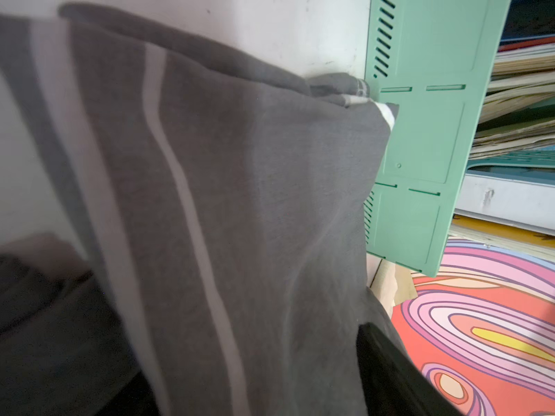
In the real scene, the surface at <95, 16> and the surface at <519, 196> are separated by 33.7 cm, point to point.
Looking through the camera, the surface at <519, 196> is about 22.9 cm away.
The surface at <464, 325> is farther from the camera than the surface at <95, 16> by 43.6 cm.
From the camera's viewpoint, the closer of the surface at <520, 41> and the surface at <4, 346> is the surface at <4, 346>.
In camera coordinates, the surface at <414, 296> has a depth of 54.1 cm.
